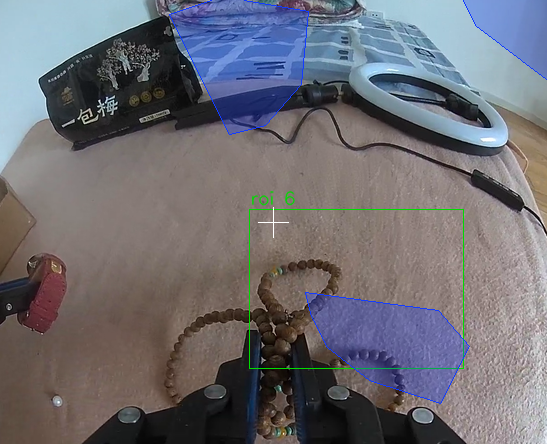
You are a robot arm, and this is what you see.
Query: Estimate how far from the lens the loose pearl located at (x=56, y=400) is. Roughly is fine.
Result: 13cm.
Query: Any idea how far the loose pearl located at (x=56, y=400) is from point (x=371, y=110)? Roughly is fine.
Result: 44cm.
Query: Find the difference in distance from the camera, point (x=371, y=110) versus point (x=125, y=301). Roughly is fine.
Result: 13cm.
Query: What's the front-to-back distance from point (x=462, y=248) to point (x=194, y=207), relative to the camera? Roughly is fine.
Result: 5cm.
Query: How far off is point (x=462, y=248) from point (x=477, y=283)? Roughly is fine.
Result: 3cm.
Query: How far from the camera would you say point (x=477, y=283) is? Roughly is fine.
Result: 17cm.
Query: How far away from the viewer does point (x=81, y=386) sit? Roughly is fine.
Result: 14cm.
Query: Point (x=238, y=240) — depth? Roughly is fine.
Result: 21cm.
